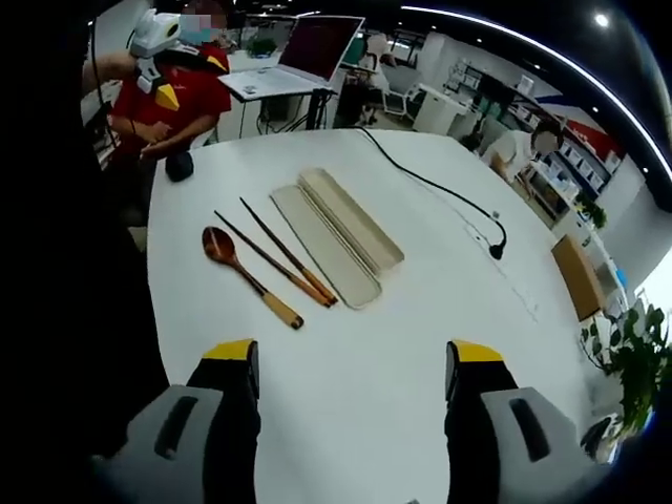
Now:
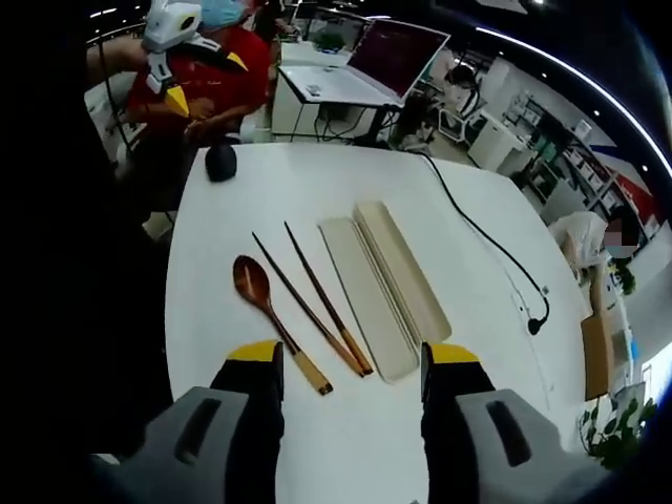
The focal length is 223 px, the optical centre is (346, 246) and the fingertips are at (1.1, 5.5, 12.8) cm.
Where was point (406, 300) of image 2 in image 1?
[356, 238]
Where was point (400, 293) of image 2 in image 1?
[349, 233]
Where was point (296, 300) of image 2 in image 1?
[257, 253]
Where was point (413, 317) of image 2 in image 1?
[366, 251]
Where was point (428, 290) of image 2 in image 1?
[375, 227]
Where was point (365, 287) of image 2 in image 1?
[318, 234]
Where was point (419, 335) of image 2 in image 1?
[375, 265]
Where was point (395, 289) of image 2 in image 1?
[344, 230]
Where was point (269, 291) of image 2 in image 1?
[234, 248]
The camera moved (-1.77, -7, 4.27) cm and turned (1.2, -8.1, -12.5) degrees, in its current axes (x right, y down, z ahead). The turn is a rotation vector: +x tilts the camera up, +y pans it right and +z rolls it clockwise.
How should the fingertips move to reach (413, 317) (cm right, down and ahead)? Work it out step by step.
Match in image 1: (366, 251)
Lens distortion: too large to triangulate
Depth ≈ 26.5 cm
Right of the camera ≈ 8.5 cm
Down from the camera ≈ 9.1 cm
From the fingertips = (right, down, depth) - fingertips = (8.5, 9.1, 26.5) - (1.1, 5.5, 12.8) = (7.4, 3.6, 13.7) cm
Between the fingers? no
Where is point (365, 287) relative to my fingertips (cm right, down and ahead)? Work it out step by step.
Match in image 1: (318, 234)
Lens distortion: small
Without the rotation = (318, 234) rotated by (-1.2, 8.1, 12.5) degrees = (352, 236)
Shift in y = 236 - 287 = -51 px
Pixels from centre = 236 - 246 = -10 px
Depth = (focal length × move down - pixels from centre × move ahead) / shift = (223 × (-7) - (-10) × 4.27) / (-51) = (-1561 - (-42.7)) / (-51) = -1518.3 / (-51) = 29.8 cm
Right of the camera ≈ 2.7 cm
Down from the camera ≈ 5.5 cm
From the fingertips = (right, down, depth) - fingertips = (2.7, 5.5, 29.8) - (1.1, 5.5, 12.8) = (1.6, 0.0, 17.0) cm
Between the fingers? no
